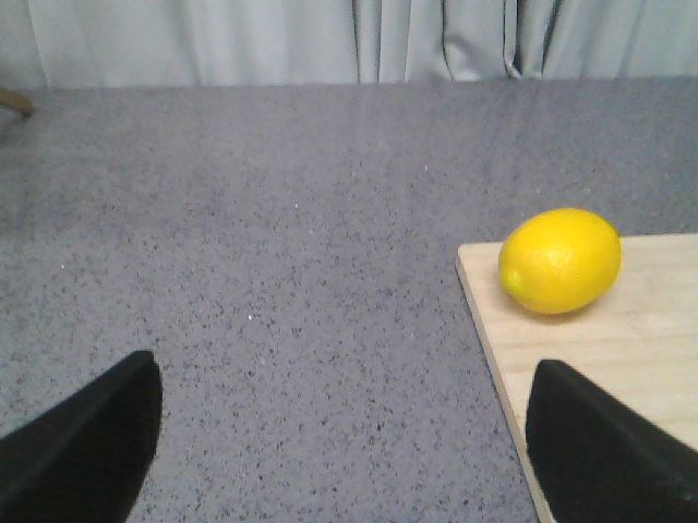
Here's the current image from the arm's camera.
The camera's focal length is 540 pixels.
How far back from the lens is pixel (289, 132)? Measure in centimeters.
Depth: 57.4 cm.
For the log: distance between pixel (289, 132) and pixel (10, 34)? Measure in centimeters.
My estimate is 33.8 cm.
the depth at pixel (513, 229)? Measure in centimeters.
Approximately 45.8 cm.
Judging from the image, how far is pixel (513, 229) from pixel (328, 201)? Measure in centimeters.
The distance is about 16.2 cm.
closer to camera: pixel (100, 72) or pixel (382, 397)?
Pixel (382, 397), by the look of it.
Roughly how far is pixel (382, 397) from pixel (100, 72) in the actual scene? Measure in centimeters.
approx 53.1 cm
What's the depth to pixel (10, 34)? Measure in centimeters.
60.8 cm.
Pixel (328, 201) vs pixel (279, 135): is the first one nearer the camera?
yes
